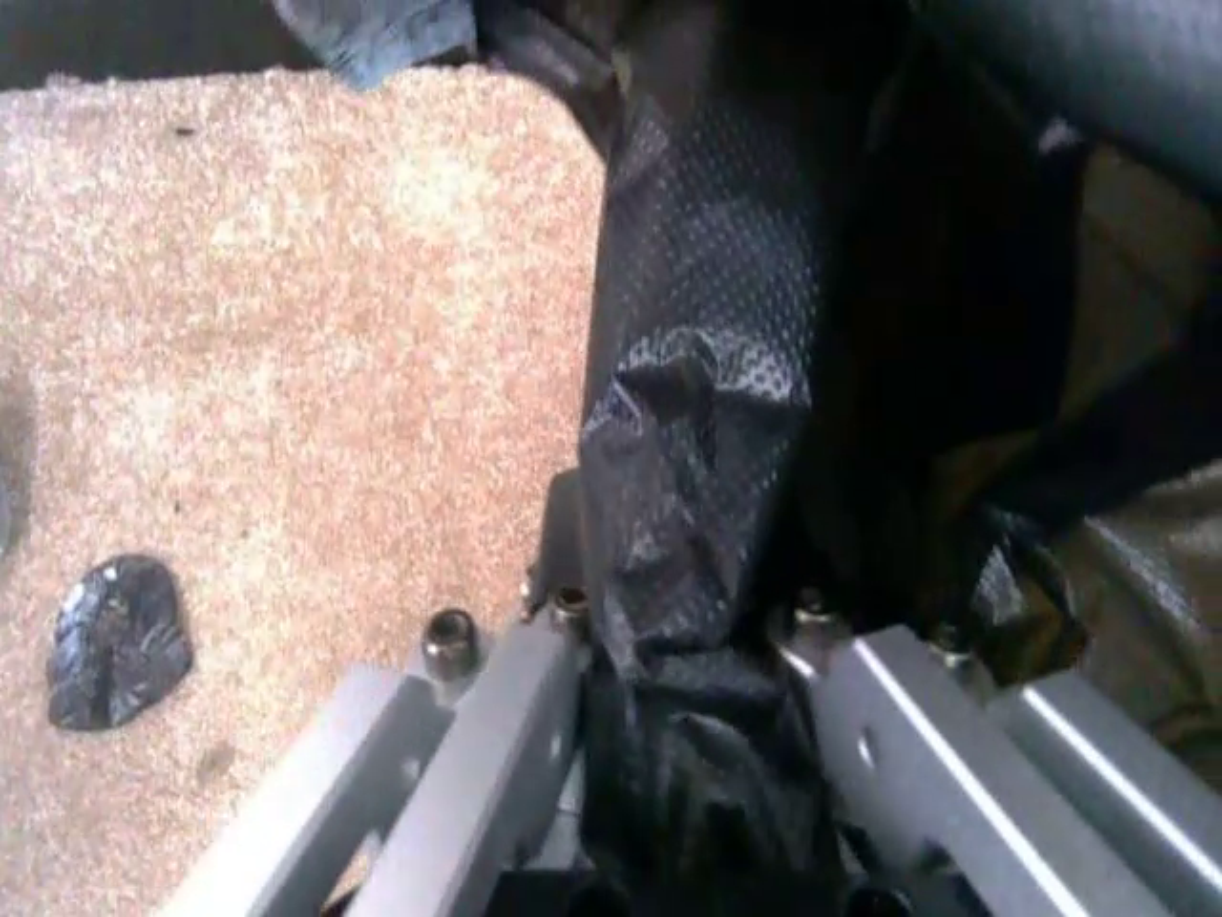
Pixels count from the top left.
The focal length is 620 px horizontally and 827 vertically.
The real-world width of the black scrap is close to 6.5 cm.
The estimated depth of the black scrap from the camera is 29.2 cm.
